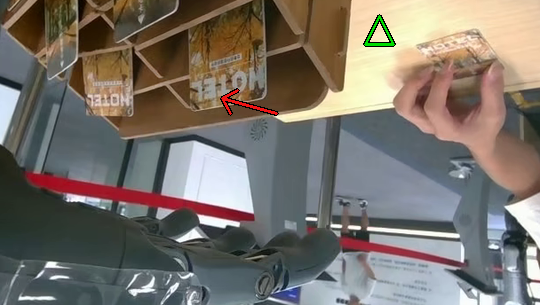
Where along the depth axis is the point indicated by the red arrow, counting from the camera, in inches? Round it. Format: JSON {"result_in": 7}
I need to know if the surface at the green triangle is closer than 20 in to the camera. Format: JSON {"result": true}
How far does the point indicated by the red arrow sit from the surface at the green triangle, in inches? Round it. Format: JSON {"result_in": 9}
